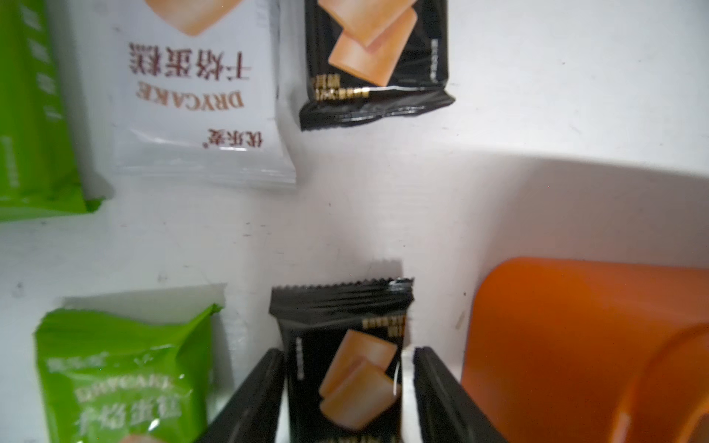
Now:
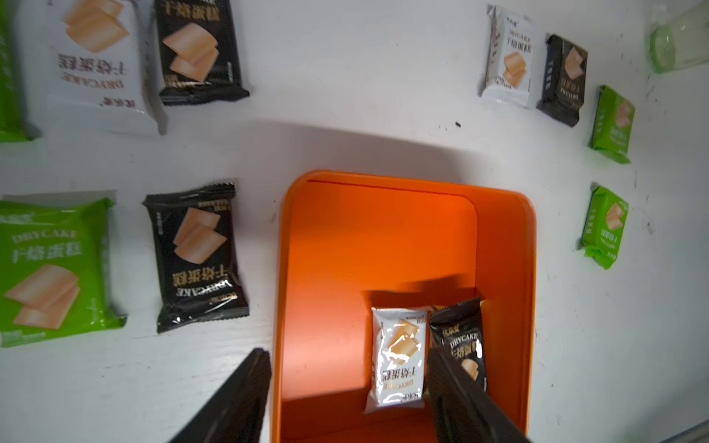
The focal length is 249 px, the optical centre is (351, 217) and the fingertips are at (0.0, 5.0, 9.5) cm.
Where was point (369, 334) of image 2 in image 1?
out of view
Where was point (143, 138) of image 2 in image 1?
[267, 194]
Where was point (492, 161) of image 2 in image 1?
out of view
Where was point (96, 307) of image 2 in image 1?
out of view
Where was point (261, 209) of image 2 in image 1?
[442, 307]
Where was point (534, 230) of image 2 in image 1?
out of view
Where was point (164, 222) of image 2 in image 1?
[307, 356]
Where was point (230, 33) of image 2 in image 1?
out of view
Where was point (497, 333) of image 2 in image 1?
out of view
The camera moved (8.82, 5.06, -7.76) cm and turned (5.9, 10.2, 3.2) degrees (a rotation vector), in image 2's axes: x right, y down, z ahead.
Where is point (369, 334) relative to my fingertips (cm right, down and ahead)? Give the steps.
Match in image 1: out of view, so can't triangulate
Depth by eye ~ 20.8 cm
Right of the camera ~ 1.5 cm
Down from the camera ~ 9.2 cm
Offset = (right, down, depth) - fingertips = (1.5, 9.2, 20.8) - (0.0, 5.0, 9.5) = (1.5, 4.2, 11.3) cm
Is that point where the fingertips would close? no
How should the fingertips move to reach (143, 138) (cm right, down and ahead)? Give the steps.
Match in image 1: (267, 194)
Lens distortion: small
With the camera's turn undone = (267, 194) rotated by (-5.9, -10.2, -3.2) degrees = (214, 225)
Parallax in y = 225 - 138 = 87 px
Pixels from centre = 225 - 217 = 8 px
Depth = (focal length * move down - pixels from centre * move ahead) / parallax = (249 * 5.06 - 8 * (-7.76)) / 87 = (1259.94 - (-62.08)) / 87 = 1322.02 / 87 = 15.2 cm
Right of the camera ~ -12.7 cm
Down from the camera ~ -4.5 cm
Offset = (right, down, depth) - fingertips = (-12.7, -4.5, 15.2) - (0.0, 5.0, 9.5) = (-12.7, -9.5, 5.7) cm
Is that point where the fingertips would close? no
